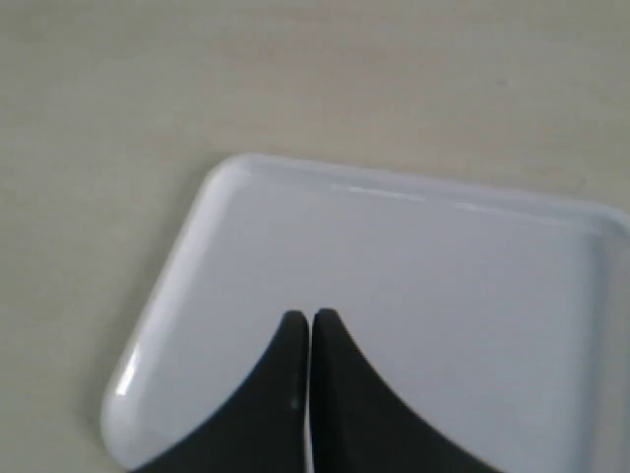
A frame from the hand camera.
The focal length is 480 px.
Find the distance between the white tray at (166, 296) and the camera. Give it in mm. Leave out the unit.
309

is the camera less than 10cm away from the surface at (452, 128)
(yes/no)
No.

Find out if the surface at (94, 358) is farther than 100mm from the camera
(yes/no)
Yes.

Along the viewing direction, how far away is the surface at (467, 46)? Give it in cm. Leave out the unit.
34.3

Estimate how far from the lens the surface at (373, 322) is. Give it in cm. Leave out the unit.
26.8

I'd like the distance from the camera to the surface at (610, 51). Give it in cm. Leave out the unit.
30.9

